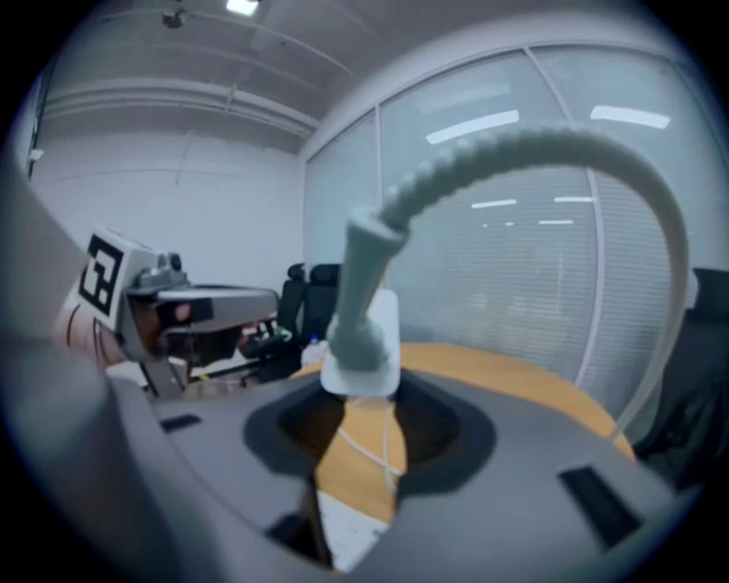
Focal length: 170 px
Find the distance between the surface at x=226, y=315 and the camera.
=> 11 centimetres
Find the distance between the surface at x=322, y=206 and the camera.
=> 147 centimetres
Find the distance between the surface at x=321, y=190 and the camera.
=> 147 centimetres
